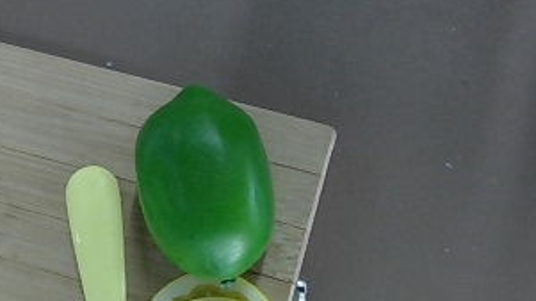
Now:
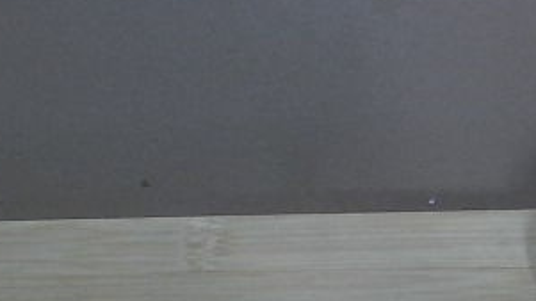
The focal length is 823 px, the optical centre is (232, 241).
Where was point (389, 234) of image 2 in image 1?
[47, 72]
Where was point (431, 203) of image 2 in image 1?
[107, 65]
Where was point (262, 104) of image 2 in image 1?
out of view
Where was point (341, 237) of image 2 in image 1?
[8, 64]
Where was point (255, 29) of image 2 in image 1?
out of view
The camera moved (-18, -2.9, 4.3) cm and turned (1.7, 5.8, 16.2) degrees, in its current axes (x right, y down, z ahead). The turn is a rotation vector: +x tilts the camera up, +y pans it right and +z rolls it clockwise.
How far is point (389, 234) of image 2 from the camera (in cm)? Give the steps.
In image 1: (47, 72)
Lens distortion: small
Corrected for the turn = (47, 72) rotated by (-1.7, -5.8, -16.2) degrees = (-79, 164)
Shift in x = -79 − 389 = -468 px
Pixels from centre = -79 − 232 = -311 px
Depth = (focal length × move right − pixels from centre × move ahead) / shift = (823 × (-18) − (-311) × 4.3) / (-468) = (-14814 − (-1337.3)) / (-468) = -13476.7 / (-468) = 28.8 cm
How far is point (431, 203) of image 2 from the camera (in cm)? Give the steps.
In image 1: (107, 65)
Lens distortion: small
Corrected for the turn = (107, 65) rotated by (-1.7, -5.8, -16.2) degrees = (-20, 141)
Shift in x = -20 − 431 = -451 px
Pixels from centre = -20 − 232 = -252 px
Depth = (focal length × move right − pixels from centre × move ahead) / shift = (823 × (-18) − (-252) × 4.3) / (-451) = (-14814 − (-1083.6)) / (-451) = -13730.4 / (-451) = 30.4 cm
